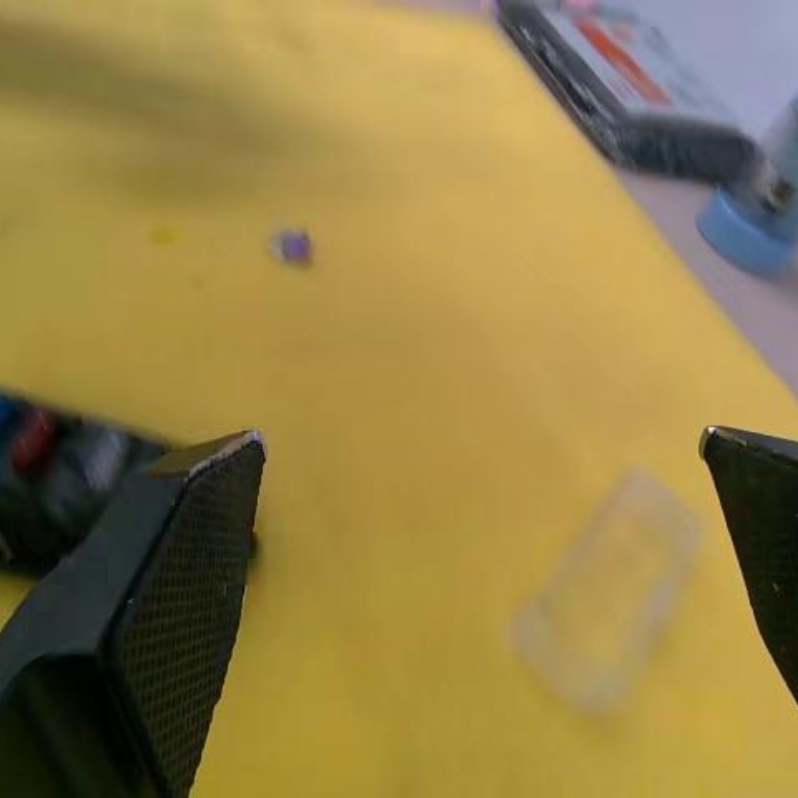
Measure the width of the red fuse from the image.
11mm.
